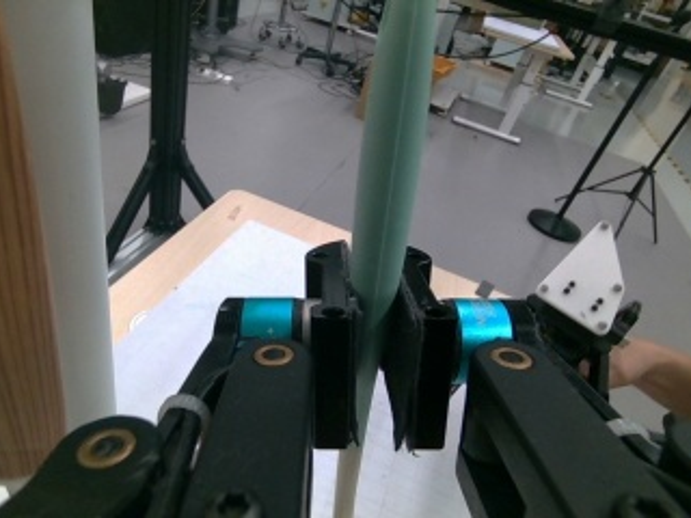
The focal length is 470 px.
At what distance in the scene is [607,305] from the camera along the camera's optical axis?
33.7cm

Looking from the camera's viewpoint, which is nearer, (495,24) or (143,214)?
(143,214)

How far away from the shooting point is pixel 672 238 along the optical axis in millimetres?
2757

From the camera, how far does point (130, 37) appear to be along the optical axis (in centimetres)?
290.6

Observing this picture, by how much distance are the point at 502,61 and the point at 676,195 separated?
204.7cm

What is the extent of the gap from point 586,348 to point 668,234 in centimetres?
293.1

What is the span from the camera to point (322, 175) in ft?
7.53

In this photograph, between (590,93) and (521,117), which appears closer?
(521,117)

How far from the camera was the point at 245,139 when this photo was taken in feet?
7.92

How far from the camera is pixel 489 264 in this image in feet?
6.67

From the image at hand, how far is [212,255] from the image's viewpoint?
635 millimetres

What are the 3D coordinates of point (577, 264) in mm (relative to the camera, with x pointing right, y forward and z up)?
(171, 356, -4)

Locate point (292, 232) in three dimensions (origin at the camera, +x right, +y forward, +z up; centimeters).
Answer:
(-8.6, 74.5, 4.3)

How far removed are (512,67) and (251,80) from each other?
2700mm

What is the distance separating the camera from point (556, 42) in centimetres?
316.3

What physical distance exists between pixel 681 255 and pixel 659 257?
0.19 meters

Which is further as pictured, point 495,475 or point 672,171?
point 672,171
